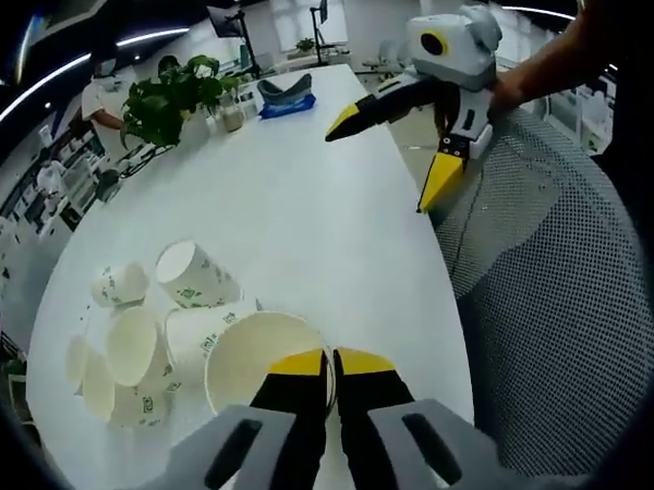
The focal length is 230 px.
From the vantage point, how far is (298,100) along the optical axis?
23.22 inches

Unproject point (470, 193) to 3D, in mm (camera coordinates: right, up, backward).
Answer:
(169, 61, -230)

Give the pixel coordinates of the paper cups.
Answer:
(181, 329)

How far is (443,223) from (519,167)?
128 mm

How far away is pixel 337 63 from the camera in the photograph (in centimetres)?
239.8

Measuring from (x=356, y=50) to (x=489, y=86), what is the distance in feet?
18.077

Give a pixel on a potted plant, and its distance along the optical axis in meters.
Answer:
[170,95], 0.415 meters

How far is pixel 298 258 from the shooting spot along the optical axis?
26.4cm

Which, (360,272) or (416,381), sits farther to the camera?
(360,272)

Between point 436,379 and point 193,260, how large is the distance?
233mm

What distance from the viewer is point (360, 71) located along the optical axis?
158.54 inches

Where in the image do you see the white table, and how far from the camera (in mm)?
(301,198), 334 mm

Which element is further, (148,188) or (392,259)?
(148,188)

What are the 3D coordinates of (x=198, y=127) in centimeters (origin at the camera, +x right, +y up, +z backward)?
(-40.5, 36.8, -57.7)

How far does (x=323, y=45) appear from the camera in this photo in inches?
79.62

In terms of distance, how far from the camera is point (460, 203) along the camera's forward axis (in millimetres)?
245

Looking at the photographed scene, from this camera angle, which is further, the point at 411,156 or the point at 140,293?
the point at 411,156

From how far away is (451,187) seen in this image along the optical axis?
6.08 inches

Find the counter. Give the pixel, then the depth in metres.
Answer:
(301, 220), 0.304 metres

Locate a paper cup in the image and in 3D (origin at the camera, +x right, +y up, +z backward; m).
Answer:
(261, 356), at (-0.040, -0.067, -0.123)

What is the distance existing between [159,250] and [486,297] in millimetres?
469

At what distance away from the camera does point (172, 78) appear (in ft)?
1.331
